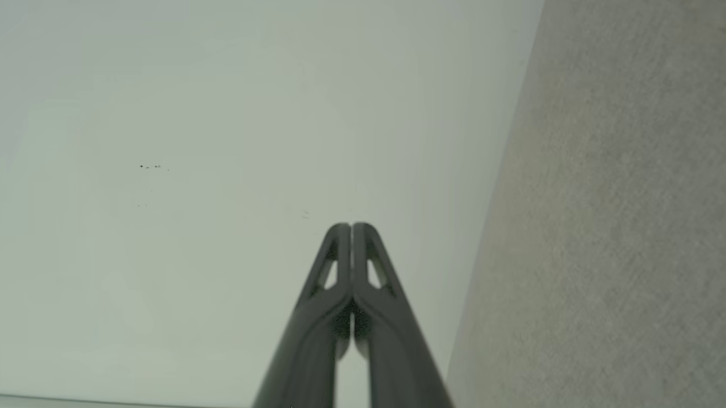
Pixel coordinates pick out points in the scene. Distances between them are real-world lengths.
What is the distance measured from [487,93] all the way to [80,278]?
800mm

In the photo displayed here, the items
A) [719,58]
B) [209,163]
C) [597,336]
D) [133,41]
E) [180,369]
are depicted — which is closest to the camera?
[719,58]

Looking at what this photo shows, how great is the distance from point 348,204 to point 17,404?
88.3 centimetres

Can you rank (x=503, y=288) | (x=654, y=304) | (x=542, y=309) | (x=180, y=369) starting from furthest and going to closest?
(x=180, y=369)
(x=503, y=288)
(x=542, y=309)
(x=654, y=304)

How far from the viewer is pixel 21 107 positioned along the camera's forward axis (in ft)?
1.894

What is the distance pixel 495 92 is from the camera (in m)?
0.573

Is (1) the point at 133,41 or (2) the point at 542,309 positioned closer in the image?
(2) the point at 542,309

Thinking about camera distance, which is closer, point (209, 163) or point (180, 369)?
point (209, 163)

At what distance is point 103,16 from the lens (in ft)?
1.698

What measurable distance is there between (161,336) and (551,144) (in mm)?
845

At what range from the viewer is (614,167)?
0.220 meters

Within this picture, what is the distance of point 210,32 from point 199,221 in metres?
0.317

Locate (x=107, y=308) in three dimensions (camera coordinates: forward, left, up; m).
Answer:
(0.809, 0.522, -0.213)

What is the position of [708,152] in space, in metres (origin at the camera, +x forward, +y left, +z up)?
(0.161, -0.136, 0.020)

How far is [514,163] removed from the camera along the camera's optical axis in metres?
0.362

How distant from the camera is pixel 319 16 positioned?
520mm

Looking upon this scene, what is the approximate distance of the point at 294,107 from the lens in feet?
1.930

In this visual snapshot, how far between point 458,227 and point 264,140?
35.4 cm

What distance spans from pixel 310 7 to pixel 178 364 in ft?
2.539

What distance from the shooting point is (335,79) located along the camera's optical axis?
565 millimetres

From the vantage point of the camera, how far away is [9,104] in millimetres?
574

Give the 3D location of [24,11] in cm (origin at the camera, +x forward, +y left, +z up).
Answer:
(50.8, 43.9, 25.2)

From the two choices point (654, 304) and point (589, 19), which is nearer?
point (654, 304)
